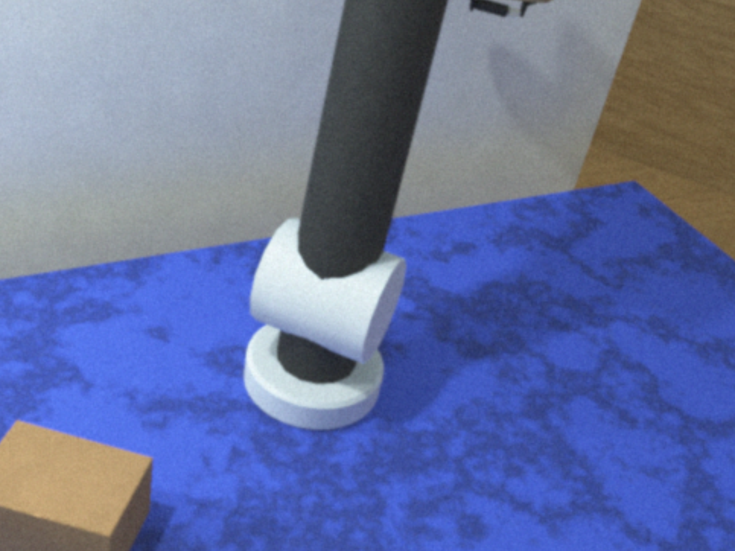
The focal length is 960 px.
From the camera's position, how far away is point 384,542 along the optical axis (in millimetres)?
809

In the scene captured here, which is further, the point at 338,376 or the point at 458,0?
the point at 458,0

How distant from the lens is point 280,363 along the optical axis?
2.988ft

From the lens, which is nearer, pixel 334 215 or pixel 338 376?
pixel 334 215

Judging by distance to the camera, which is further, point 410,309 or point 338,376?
point 410,309

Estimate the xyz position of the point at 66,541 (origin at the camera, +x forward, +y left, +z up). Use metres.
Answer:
(0.704, 0.219, -0.193)

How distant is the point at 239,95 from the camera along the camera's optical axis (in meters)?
1.14

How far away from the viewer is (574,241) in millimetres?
1257

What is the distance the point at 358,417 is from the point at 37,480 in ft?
1.00

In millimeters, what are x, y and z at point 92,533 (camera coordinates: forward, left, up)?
(693, 197, -185)

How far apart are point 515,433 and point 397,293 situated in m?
0.19

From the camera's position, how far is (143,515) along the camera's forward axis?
0.78 meters

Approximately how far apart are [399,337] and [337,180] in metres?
0.29

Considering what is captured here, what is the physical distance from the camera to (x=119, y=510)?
0.71 metres

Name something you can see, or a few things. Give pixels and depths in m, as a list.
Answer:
- box (58, 504): 0.705 m

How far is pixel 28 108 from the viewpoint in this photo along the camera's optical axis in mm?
1027

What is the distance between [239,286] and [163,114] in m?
0.23

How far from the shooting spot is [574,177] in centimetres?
154.9
